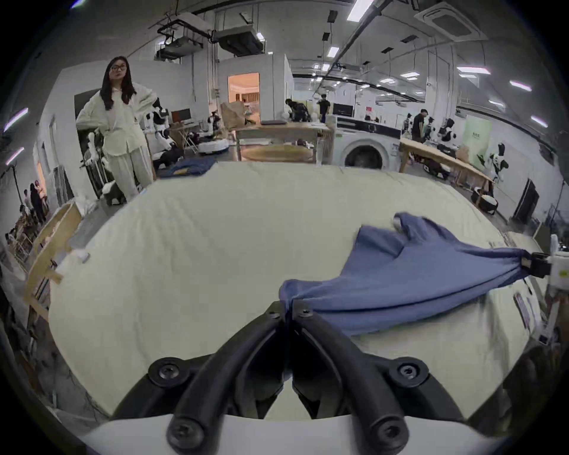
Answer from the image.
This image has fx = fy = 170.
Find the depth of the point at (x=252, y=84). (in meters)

4.674 m

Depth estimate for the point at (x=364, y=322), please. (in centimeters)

20.9 cm

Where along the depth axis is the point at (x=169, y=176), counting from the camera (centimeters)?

70.7 cm

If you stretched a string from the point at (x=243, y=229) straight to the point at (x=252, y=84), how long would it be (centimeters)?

686.8 cm

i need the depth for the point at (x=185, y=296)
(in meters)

0.262 m

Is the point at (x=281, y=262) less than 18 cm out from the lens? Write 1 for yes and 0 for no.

0

